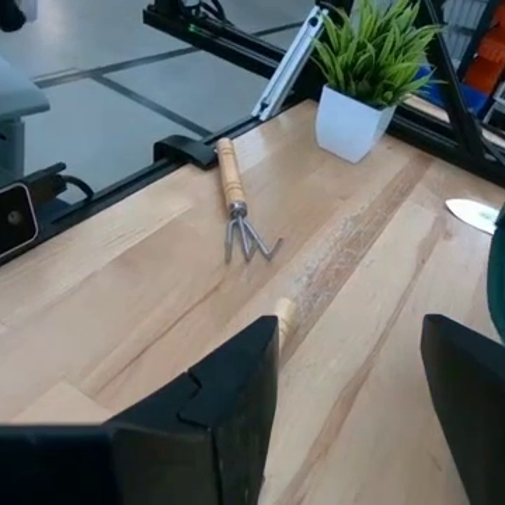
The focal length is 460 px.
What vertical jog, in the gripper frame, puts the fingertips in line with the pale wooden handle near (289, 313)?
down by 82 mm

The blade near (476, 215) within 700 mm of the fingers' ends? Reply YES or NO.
YES

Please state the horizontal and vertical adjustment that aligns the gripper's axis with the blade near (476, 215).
right by 165 mm, down by 70 mm

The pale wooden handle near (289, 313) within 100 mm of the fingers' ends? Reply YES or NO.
NO

